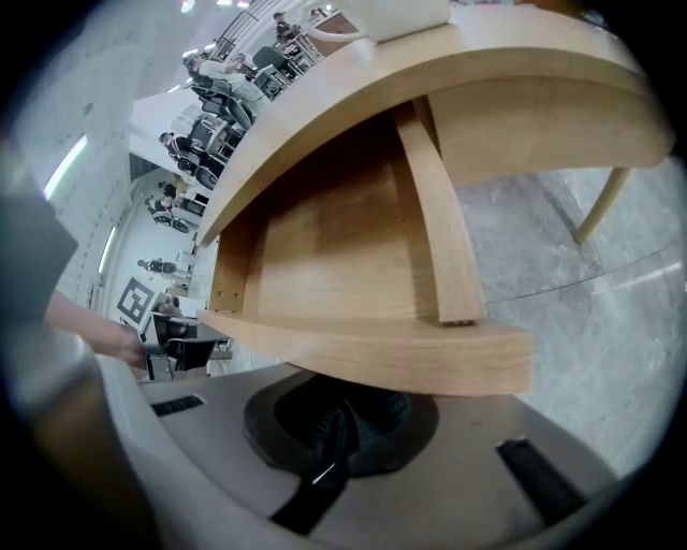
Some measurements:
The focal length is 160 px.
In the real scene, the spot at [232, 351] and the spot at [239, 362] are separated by 17.0 centimeters, point to point.
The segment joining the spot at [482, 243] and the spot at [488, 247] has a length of 2.2 centimeters.
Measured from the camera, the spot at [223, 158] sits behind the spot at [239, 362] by 148.7 centimeters.
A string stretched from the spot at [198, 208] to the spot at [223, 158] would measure 159.0 centimeters.
